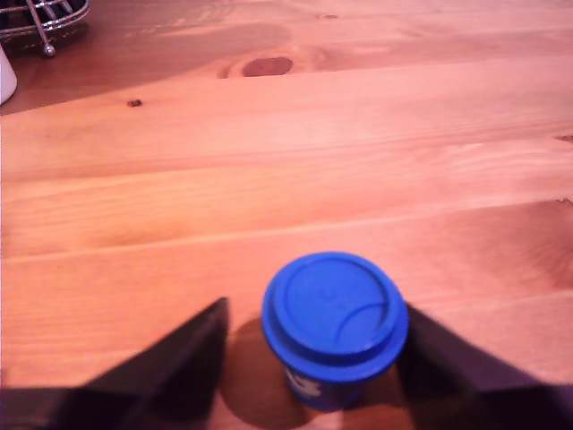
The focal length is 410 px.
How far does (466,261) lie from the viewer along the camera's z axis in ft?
0.522

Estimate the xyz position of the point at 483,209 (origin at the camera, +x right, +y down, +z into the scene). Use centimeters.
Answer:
(8.7, -0.3, 17.9)

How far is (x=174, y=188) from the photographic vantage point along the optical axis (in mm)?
191

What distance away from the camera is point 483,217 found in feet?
0.577

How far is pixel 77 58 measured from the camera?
0.957 feet

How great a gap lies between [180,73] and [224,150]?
0.311 ft

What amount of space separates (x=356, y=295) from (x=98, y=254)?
11.2 centimetres

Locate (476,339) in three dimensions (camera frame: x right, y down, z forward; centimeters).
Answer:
(6.4, 4.2, 13.6)

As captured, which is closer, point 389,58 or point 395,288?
point 395,288

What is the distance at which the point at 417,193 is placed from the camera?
0.613ft

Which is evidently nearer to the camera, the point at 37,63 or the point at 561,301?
the point at 561,301

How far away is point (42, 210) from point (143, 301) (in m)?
0.073

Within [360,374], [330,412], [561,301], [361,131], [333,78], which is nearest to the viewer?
[360,374]

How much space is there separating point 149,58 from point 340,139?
0.162 m

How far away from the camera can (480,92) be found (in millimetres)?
252

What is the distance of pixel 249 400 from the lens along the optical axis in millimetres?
122

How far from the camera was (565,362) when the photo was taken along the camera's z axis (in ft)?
0.426

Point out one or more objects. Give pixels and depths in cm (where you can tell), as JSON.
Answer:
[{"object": "bright-blue coffee capsule", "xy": [334, 328], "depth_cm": 9.3}, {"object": "wire rack", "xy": [44, 18]}, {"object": "wooden table", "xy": [269, 160], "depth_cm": 20.6}]
